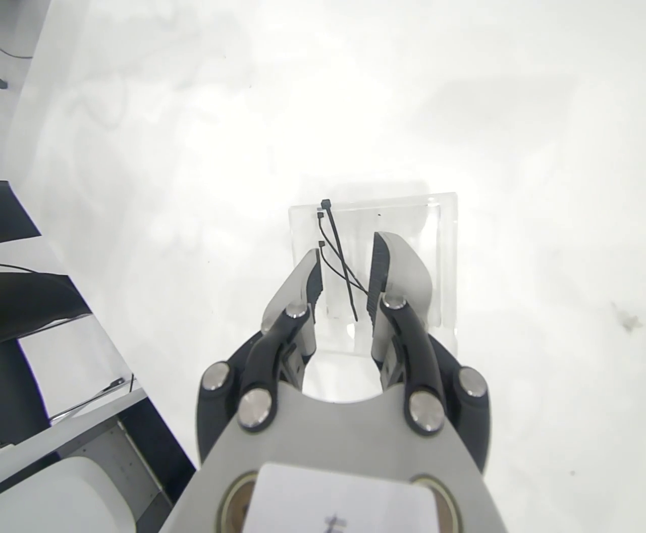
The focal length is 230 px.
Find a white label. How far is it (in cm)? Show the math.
Location: (292, 498)
Edges: (252, 497), (433, 497)
Size in the image = 433 - 252 = 181 px
Real size ≈ 3.6 cm
Distance = focal length · real size / size in the image = 230 · 3.6 / 181 = 4.6 cm
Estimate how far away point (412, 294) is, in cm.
9.4
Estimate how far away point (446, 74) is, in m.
0.138
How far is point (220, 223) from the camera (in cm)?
20.1
